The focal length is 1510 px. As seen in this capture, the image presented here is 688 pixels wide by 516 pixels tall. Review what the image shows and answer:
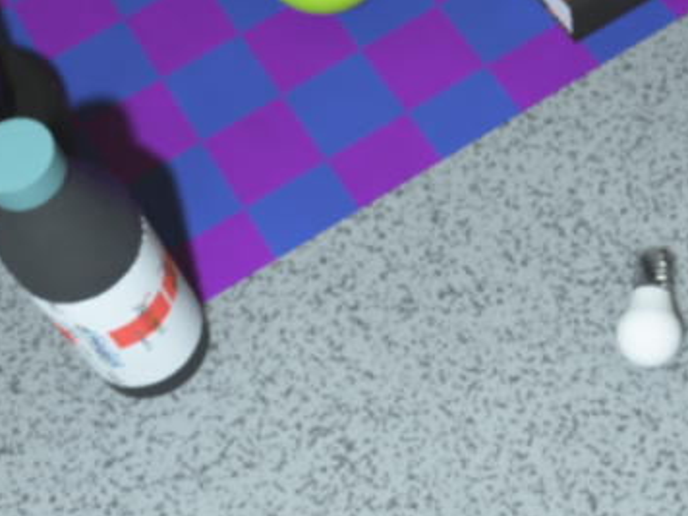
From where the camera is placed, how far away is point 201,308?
677 mm

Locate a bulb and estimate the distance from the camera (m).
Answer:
(650, 314), 0.613 m

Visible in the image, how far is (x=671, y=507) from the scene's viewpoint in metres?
0.604

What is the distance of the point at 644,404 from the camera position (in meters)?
0.625

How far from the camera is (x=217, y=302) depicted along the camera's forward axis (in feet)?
2.246

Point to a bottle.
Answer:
(89, 261)

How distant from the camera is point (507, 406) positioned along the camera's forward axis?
63.6cm

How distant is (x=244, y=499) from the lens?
64.0 centimetres
